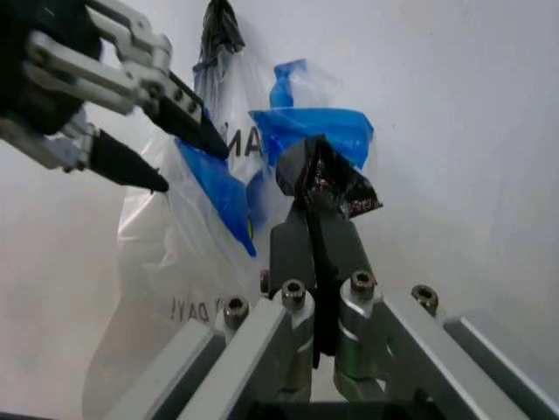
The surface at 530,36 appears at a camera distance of 35 centimetres.
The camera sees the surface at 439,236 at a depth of 40 centimetres.
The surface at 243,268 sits 38 centimetres from the camera.
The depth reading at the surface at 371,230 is 42 centimetres.
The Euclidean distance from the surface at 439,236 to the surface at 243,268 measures 28 centimetres.
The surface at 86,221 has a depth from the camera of 49 centimetres.
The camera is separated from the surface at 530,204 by 38 centimetres.
